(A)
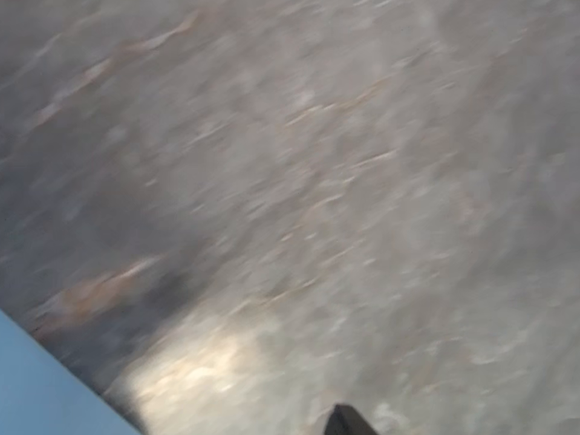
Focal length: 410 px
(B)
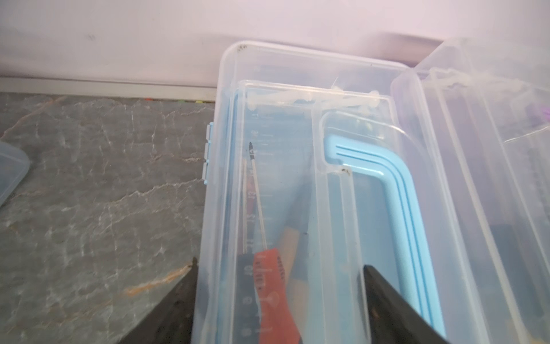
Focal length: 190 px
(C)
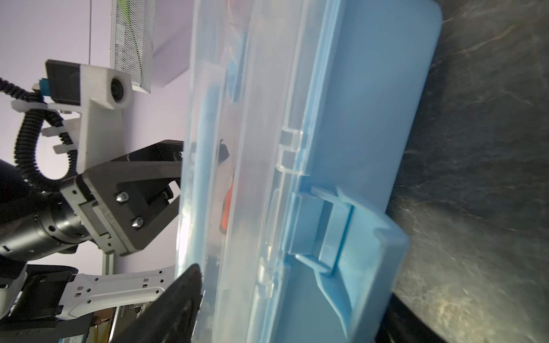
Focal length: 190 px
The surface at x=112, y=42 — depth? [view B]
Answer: The camera is 207 millimeters from the surface at x=112, y=42.
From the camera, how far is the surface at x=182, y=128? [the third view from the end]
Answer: Roughly 117 millimeters from the viewpoint.
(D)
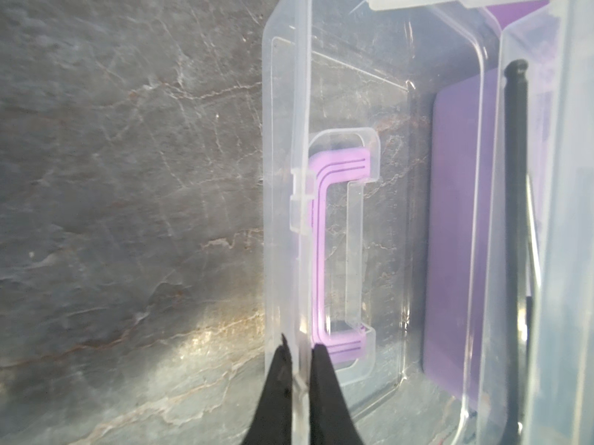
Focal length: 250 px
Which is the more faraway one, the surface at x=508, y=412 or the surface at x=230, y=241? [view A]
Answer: The surface at x=508, y=412 is farther.
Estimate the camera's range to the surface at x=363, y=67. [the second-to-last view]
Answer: I'd estimate 81 millimeters.
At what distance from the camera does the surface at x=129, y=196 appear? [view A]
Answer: Depth: 110 millimeters.
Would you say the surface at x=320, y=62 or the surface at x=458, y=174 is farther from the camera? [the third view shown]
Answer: I think the surface at x=458, y=174.
